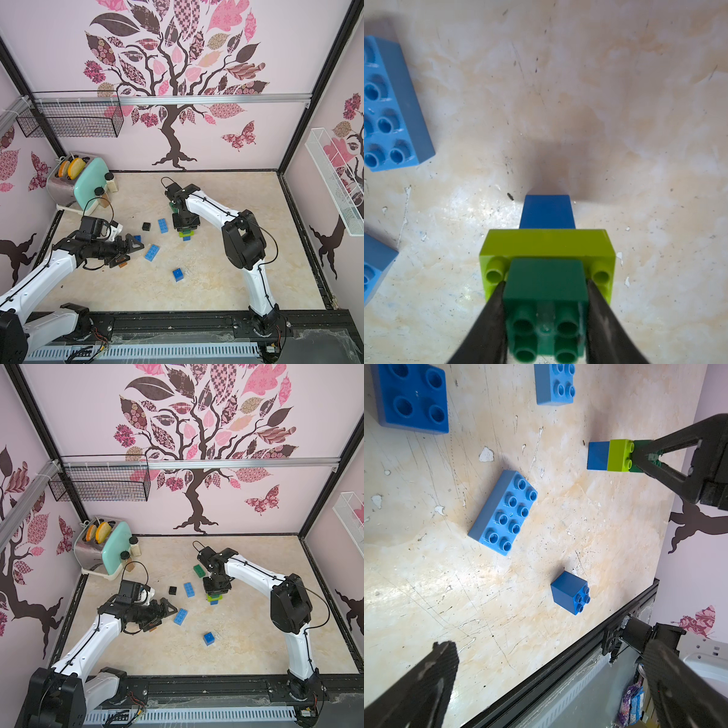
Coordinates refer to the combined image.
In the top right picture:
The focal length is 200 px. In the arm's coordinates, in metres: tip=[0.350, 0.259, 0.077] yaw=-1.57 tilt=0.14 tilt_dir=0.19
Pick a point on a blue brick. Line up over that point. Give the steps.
Blue brick: at (547, 211)
Where the gripper would land: (546, 292)
Gap right in the picture ~ 0.000 m
Gap up in the picture ~ 0.017 m
Picture right, in the arm's axes = (cos(yaw), sin(yaw)) = (cos(-1.57), sin(-1.57)) = (0.001, -1.000)
Picture up, in the arm's axes = (-sin(yaw), cos(yaw)) = (1.000, 0.001)
Move = gap right * picture right + gap up * picture up = 0.000 * (0.001, -1.000) + 0.017 * (1.000, 0.001) = (0.017, 0.000) m
Goal = tip + move = (0.350, 0.259) + (0.017, 0.000) = (0.367, 0.259) m
Distance to move = sqrt(0.017**2 + 0.000**2) = 0.017 m
Lined up already (within 0.02 m)? 0.017 < 0.02, so yes
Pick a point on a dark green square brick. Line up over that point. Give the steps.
Dark green square brick: at (545, 310)
Where the gripper would land: (546, 292)
Gap right in the picture ~ 0.000 m
Gap up in the picture ~ 0.014 m (measured in the arm's xy plane; from this camera angle, the point appears below the landing spot)
Picture right, in the arm's axes = (cos(yaw), sin(yaw)) = (cos(-1.57), sin(-1.57)) = (0.001, -1.000)
Picture up, in the arm's axes = (-sin(yaw), cos(yaw)) = (1.000, 0.001)
Move = gap right * picture right + gap up * picture up = 0.000 * (0.001, -1.000) + 0.014 * (1.000, 0.001) = (0.014, 0.000) m
Goal = tip + move = (0.350, 0.259) + (0.014, 0.000) = (0.364, 0.259) m
Distance to move = sqrt(0.014**2 + 0.000**2) = 0.014 m
Lined up already (within 0.02 m)? 0.014 < 0.02, so yes
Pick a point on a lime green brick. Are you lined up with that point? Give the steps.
Lime green brick: at (547, 244)
Where the gripper would land: (546, 292)
Gap right in the picture ~ 0.000 m
Gap up in the picture ~ 0.023 m
Picture right, in the arm's axes = (cos(yaw), sin(yaw)) = (cos(-1.57), sin(-1.57)) = (0.001, -1.000)
Picture up, in the arm's axes = (-sin(yaw), cos(yaw)) = (1.000, 0.001)
Move = gap right * picture right + gap up * picture up = 0.000 * (0.001, -1.000) + 0.023 * (1.000, 0.001) = (0.023, 0.000) m
Goal = tip + move = (0.350, 0.259) + (0.023, 0.000) = (0.373, 0.259) m
Distance to move = sqrt(0.023**2 + 0.000**2) = 0.023 m
Lined up (within 0.02 m)? 0.023 >= 0.02, so no
